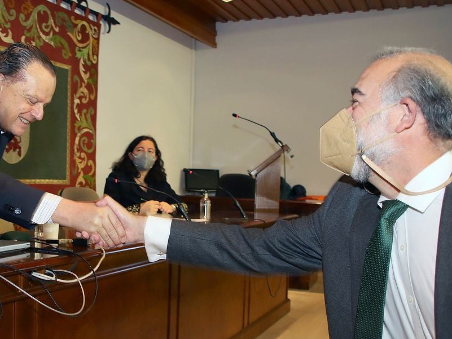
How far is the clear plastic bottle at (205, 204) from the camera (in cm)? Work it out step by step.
Edges: (205, 190), (205, 221)
Real size ≈ 20.7 cm
Size in the image = 221 - 190 = 31 px
Focal length ≈ 550 px
Depth = focal length × real size / size in the image = 550 × 20.7 / 31 = 367.3 cm
